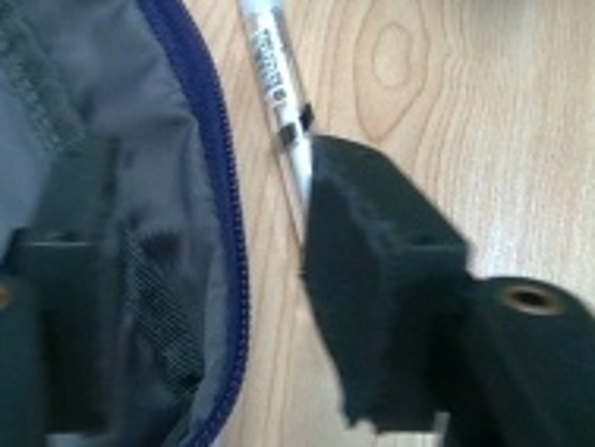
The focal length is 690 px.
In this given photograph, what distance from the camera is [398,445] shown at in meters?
0.159

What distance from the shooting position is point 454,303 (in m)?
0.083

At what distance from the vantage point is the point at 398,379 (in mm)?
86

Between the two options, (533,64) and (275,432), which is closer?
(275,432)

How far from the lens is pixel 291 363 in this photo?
158mm

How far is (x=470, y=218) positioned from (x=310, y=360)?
0.061 metres

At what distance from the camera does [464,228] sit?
0.618 feet

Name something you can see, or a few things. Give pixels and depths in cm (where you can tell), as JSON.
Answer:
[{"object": "clear-and-white plastic pen", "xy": [269, 48]}, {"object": "pale wood-grain counter", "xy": [514, 111], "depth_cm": 21.1}]

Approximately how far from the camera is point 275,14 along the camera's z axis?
0.615 ft

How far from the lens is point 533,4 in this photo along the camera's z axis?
233 mm

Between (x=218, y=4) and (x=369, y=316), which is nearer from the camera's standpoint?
(x=369, y=316)

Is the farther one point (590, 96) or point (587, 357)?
point (590, 96)

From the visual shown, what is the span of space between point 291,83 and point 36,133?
0.067 meters

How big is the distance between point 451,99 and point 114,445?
0.138m

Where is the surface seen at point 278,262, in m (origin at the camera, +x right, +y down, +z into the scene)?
(-0.005, 0.009, 0.168)

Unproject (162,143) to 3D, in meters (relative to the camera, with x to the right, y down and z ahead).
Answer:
(-0.030, -0.018, 0.147)

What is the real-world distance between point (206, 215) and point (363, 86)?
83 millimetres

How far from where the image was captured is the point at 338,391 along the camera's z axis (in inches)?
6.26
